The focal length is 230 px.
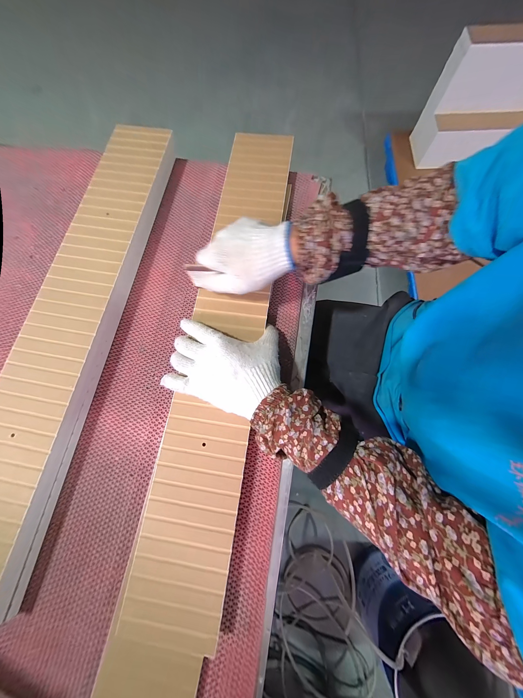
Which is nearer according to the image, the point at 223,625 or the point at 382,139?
the point at 223,625

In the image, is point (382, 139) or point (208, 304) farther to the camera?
point (382, 139)

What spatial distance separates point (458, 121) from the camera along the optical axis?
3.020ft

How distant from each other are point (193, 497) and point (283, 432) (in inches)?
6.06

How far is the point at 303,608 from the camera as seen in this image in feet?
2.717

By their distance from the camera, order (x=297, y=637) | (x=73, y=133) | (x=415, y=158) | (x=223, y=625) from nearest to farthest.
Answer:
1. (x=223, y=625)
2. (x=297, y=637)
3. (x=415, y=158)
4. (x=73, y=133)

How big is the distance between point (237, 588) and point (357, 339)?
0.408 meters

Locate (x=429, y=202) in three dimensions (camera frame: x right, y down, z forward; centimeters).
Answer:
(17.7, -15.4, 24.0)

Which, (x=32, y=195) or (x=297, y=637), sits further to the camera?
(x=297, y=637)

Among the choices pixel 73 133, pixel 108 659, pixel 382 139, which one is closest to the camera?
pixel 108 659

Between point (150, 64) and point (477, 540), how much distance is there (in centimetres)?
265.5

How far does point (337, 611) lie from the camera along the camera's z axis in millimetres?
832

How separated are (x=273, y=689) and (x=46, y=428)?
116.9cm

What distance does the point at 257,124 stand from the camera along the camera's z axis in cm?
139.4

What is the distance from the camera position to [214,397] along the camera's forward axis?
11.78 inches

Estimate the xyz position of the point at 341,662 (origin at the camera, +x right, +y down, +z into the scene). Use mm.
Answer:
(278, 1088, 793)

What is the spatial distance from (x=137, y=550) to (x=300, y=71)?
226.1cm

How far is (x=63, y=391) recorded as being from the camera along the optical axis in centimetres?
31.1

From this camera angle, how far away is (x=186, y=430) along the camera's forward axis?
310 millimetres

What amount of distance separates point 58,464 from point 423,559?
0.418m

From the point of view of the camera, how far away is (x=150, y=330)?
38.1cm

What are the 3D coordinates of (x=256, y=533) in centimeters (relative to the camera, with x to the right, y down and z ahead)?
(-0.6, 24.4, 30.2)

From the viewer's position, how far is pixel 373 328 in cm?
43.5
